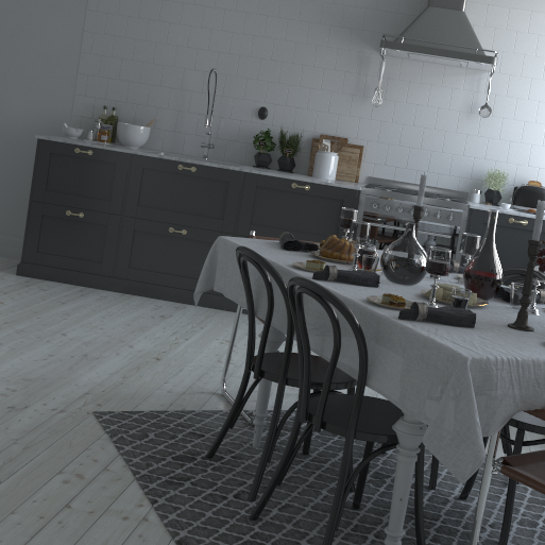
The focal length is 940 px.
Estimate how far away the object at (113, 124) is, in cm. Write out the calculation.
Endpoints: (113, 106), (113, 143)
Real span ≈ 28.2 cm
Apparent span = 143 − 106 = 37 px
Depth = focal length × real span ÷ apparent span = 940 × 28.2 ÷ 37 = 716.4 cm
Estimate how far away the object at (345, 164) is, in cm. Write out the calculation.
Endpoints: (310, 154), (361, 163)
Real span ≈ 40.1 cm
Apparent span = √((361 − 310)² + (163 − 154)²) = 52 px
Depth = focal length × real span ÷ apparent span = 940 × 40.1 ÷ 52 = 724.9 cm
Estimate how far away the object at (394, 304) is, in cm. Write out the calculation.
Endpoints: (368, 296), (409, 307)
Real span ≈ 14.4 cm
Apparent span = √((409 − 368)² + (307 − 296)²) = 42 px
Depth = focal length × real span ÷ apparent span = 940 × 14.4 ÷ 42 = 322.3 cm
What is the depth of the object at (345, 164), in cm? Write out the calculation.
Endpoints: (310, 153), (361, 162)
Real span ≈ 40.5 cm
Apparent span = √((361 − 310)² + (162 − 153)²) = 52 px
Depth = focal length × real span ÷ apparent span = 940 × 40.5 ÷ 52 = 732.1 cm
